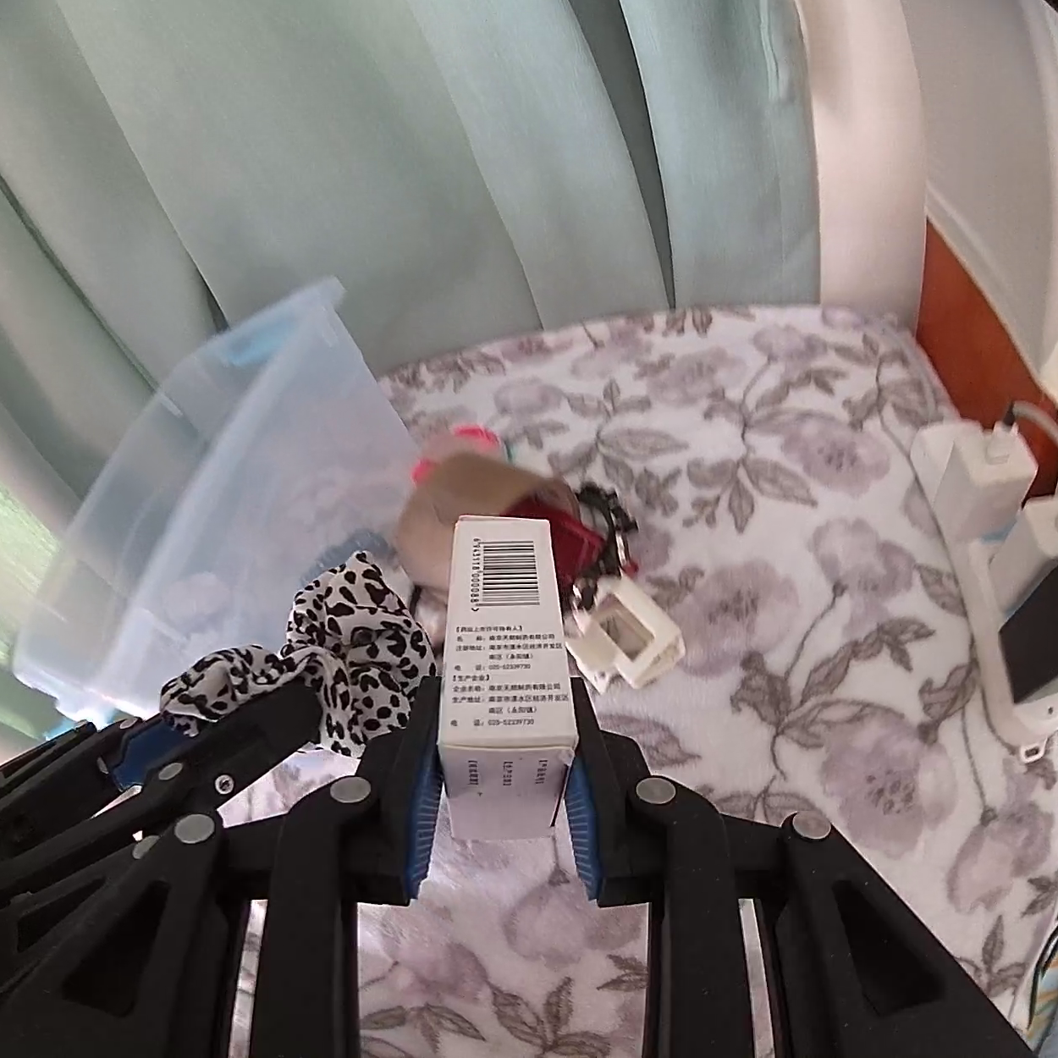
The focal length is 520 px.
Before I do anything, I need to know how wide the small carton at pixel (507, 712) is.
roughly 2.4 centimeters
